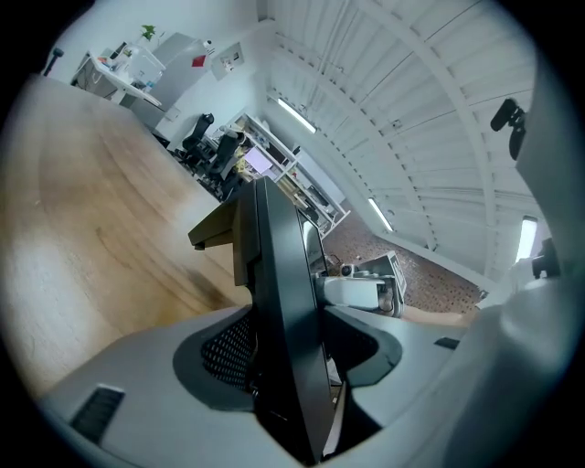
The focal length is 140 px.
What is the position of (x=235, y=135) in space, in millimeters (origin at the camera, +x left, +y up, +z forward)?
(789, 1354, 1631)

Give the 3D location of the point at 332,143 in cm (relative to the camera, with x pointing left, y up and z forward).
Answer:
(-106.2, 233.0, 317.1)

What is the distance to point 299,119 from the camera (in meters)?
2.547

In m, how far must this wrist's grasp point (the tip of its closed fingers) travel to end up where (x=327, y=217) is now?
3.618

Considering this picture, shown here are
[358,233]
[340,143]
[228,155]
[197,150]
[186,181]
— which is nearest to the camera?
[186,181]

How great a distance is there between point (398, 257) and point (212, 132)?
557.3 cm

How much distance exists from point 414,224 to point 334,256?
2.935 m

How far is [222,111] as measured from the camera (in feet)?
7.056

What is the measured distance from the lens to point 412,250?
2.947 m

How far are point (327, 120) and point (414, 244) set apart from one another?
3841 millimetres

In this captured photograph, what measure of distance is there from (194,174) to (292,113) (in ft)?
7.957

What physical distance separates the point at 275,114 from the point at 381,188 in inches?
140.57

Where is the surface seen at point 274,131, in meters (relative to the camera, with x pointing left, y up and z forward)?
(0.516, 3.083, 3.653)

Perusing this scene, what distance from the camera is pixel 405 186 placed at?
210.7 cm

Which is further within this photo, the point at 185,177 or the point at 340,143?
the point at 340,143

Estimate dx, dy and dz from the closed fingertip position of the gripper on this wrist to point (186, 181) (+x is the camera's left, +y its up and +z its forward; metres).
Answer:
(0.273, 0.182, 0.179)

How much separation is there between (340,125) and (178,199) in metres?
3.318

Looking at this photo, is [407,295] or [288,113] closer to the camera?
[407,295]

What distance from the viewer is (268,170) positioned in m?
2.749

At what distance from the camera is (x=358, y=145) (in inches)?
98.12

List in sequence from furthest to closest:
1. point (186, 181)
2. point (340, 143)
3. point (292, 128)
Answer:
point (292, 128) → point (340, 143) → point (186, 181)

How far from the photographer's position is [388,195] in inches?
117.92

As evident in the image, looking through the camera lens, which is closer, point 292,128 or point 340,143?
point 340,143

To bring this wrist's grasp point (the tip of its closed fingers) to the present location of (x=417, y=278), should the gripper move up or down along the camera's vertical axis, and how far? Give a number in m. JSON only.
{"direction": "down", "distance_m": 0.988}

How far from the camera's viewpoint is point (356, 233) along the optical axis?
546.3 centimetres

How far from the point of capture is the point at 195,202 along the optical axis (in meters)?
0.263

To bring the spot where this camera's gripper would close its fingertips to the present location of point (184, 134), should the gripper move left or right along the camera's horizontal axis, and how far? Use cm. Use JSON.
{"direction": "left", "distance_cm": 192.8}
